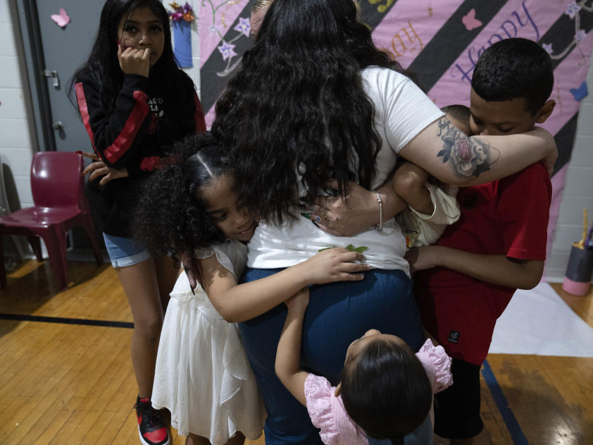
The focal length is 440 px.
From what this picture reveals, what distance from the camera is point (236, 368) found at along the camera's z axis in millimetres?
1297

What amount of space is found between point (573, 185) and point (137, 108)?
309 cm

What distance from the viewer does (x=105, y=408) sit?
6.60 ft

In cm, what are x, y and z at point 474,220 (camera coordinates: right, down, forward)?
(48, -1, 117)

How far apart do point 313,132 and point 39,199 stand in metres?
3.14

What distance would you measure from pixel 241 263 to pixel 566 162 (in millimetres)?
2932

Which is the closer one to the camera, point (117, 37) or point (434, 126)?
point (434, 126)

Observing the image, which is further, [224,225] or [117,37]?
[117,37]

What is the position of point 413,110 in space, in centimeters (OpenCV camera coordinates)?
(23, -22, 85)

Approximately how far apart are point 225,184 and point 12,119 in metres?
3.04

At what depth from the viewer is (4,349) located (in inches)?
94.9

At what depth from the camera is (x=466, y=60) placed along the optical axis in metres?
3.01

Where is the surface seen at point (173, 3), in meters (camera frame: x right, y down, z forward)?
(-0.85, -1.51, 3.04)

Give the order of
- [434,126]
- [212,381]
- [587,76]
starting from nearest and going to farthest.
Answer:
1. [434,126]
2. [212,381]
3. [587,76]

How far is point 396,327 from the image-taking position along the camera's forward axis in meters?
0.98

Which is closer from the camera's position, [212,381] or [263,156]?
[263,156]

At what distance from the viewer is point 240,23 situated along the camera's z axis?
10.1ft

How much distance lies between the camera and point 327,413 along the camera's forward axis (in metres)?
0.98

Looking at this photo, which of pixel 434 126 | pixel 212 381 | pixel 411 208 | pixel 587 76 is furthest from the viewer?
pixel 587 76

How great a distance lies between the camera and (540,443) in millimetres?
1846

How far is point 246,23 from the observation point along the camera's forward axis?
10.1 feet

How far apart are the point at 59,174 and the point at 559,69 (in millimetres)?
3641

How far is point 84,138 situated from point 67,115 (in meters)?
0.21
